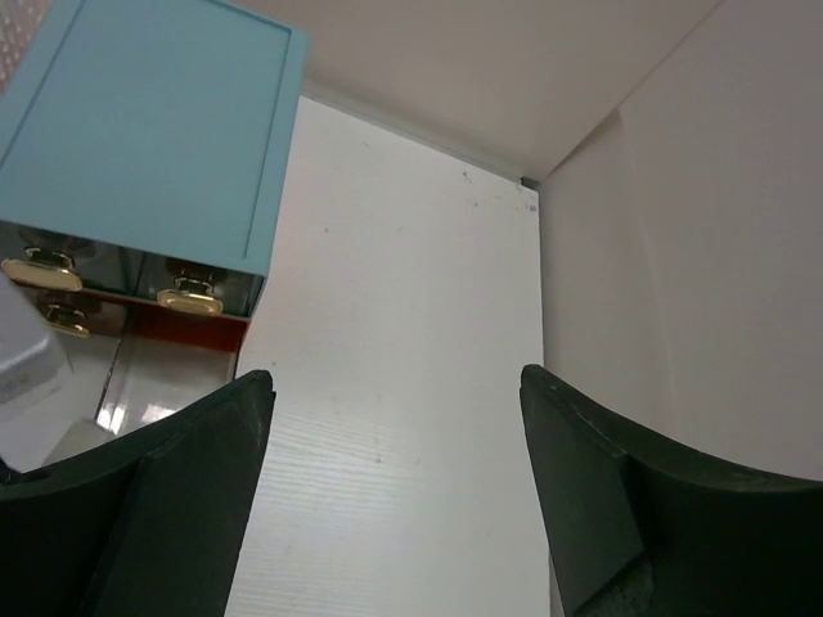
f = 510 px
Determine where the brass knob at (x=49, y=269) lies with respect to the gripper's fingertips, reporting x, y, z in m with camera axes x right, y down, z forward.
(-0.201, -0.043, 0.135)

